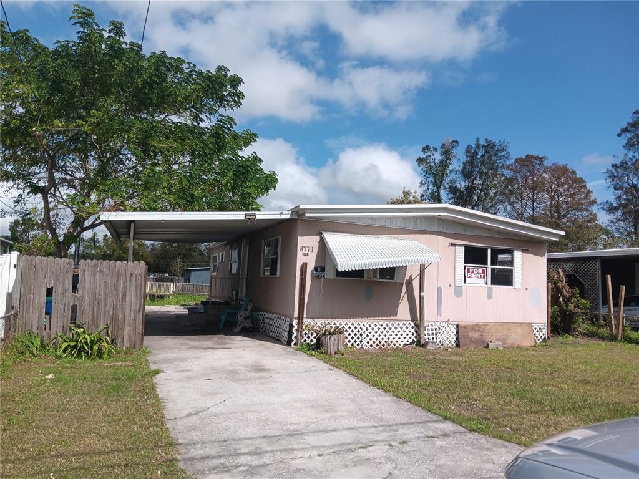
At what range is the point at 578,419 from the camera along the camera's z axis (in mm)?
6504

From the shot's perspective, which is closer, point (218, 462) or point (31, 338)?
point (218, 462)

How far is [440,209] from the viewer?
13.0 m

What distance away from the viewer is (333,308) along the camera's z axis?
12.3 meters

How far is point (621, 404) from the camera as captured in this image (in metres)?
7.29

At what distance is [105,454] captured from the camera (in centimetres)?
484

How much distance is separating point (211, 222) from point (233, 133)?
32.2 ft

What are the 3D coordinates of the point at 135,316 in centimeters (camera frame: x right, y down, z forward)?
(-368, 154, 1038)

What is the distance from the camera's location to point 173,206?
19.0 metres

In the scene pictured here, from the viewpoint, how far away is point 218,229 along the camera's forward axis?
49.5 feet

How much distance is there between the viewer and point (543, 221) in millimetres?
39312

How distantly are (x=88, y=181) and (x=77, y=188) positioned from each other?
92 centimetres

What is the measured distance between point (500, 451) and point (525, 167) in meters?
39.3

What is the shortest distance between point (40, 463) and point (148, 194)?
14.5m

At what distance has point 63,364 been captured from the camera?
8.98m

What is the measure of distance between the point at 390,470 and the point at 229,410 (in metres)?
2.66

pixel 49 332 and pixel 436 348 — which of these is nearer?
pixel 49 332

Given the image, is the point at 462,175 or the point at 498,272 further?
the point at 462,175

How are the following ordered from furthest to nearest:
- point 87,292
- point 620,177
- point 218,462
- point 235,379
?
point 620,177
point 87,292
point 235,379
point 218,462

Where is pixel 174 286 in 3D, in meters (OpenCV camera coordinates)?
(-9.38, 3.05, 33.50)

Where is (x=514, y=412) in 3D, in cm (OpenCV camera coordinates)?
(255, 227, 679)

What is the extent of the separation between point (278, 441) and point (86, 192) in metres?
16.1

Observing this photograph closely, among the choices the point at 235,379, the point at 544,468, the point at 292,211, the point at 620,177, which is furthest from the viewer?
the point at 620,177
